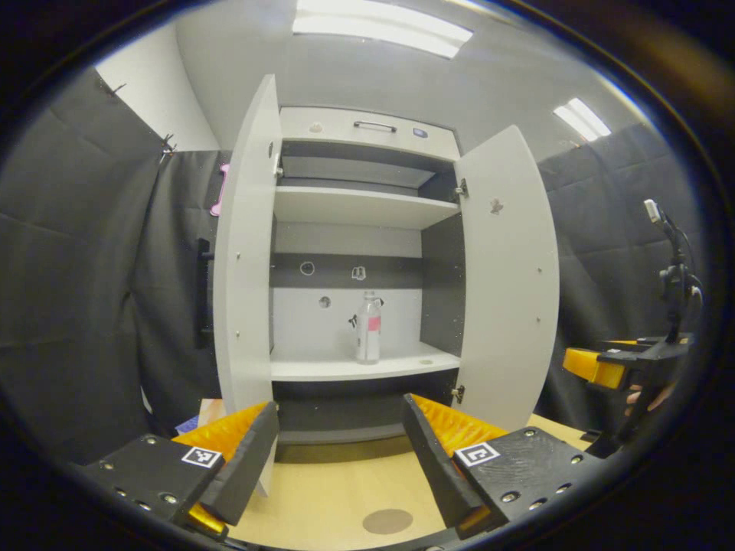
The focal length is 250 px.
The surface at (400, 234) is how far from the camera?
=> 87.5cm.
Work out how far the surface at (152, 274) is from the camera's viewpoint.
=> 78.2cm.
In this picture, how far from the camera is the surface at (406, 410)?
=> 14.6cm.
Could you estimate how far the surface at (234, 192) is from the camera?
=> 23.1cm.
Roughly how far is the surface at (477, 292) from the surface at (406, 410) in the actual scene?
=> 50.3cm.
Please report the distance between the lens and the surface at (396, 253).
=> 86.7cm.
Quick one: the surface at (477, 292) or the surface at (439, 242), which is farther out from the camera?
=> The surface at (439, 242).
